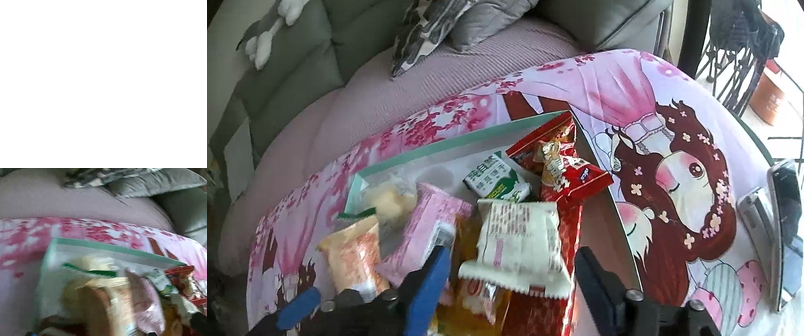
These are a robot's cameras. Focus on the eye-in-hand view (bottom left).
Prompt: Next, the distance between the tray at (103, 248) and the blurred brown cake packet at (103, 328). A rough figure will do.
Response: 18 centimetres

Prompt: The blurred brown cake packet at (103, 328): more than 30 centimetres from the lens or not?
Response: no

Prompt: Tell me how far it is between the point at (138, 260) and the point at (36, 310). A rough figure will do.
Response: 21 centimetres

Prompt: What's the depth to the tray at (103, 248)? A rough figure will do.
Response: 29 centimetres

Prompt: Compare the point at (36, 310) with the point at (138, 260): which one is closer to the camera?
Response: the point at (36, 310)

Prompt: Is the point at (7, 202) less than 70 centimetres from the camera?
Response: yes

